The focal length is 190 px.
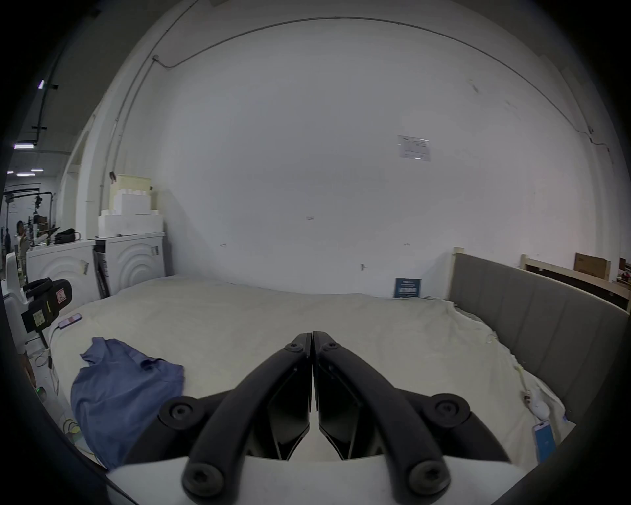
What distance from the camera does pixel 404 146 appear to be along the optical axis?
997 mm

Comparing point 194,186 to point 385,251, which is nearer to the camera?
point 385,251

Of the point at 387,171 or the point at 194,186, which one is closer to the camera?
the point at 387,171

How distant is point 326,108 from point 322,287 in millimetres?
1219

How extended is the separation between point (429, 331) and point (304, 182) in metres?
1.061

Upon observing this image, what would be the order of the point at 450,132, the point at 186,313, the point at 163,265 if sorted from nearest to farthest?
the point at 186,313, the point at 450,132, the point at 163,265

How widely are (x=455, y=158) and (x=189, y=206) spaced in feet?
6.745

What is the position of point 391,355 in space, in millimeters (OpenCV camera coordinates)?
(250, 338, 527)

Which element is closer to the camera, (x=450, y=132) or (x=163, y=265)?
(x=450, y=132)

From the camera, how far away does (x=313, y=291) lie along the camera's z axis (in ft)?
3.940

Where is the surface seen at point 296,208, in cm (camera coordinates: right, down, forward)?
(-12.2, -28.0, 115.6)

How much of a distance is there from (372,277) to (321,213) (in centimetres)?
51.2

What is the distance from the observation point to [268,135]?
111.8cm

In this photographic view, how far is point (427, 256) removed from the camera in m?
1.065

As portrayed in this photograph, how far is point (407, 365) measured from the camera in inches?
18.41

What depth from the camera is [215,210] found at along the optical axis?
1.248 m

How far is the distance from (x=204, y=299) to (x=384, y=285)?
1.077 metres

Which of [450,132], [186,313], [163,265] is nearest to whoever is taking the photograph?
[186,313]

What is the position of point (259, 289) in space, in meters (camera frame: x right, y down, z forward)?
(-0.360, 0.231, 1.152)

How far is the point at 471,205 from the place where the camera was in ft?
3.178

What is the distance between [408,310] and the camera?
0.859m

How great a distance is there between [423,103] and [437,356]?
5.062 ft

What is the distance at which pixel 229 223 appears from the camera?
1.241 m
